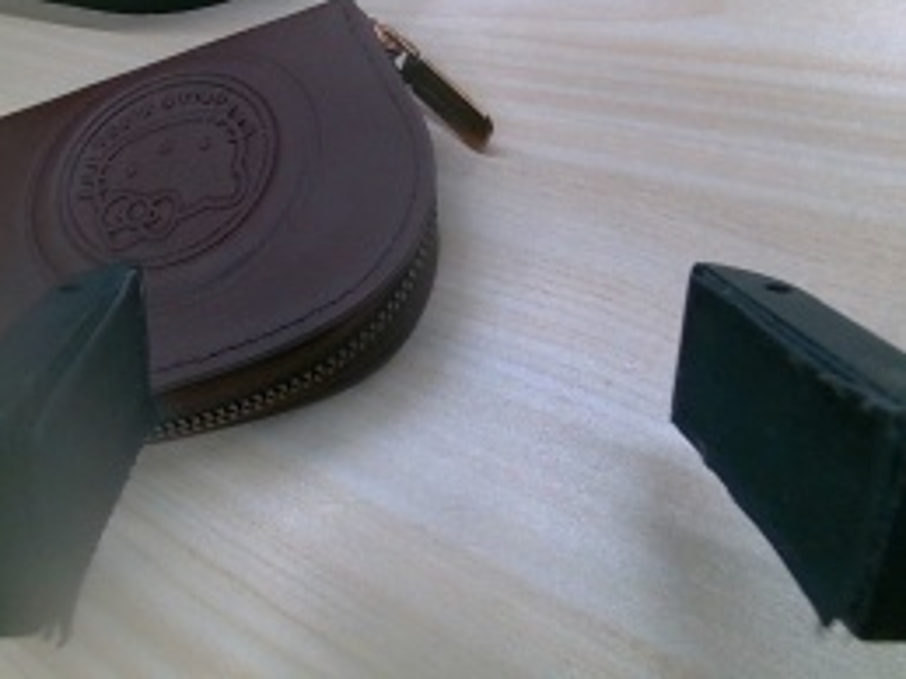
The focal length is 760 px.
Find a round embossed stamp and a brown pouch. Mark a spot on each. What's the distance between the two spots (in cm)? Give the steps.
Round embossed stamp: at (169, 166), depth ~ 15.7 cm
Brown pouch: at (229, 169), depth ~ 15.2 cm
Difference in the image plane ~ 1.3 cm
Depth difference = 15.7 - 15.2 = 0.5 cm
Total distance = sqrt(difference in the image plane**2 + depth difference**2) = sqrt(1.3**2 + 0.5**2) = 1.4 cm
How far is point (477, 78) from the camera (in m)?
0.181
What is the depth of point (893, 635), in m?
0.069
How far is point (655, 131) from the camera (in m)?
0.161
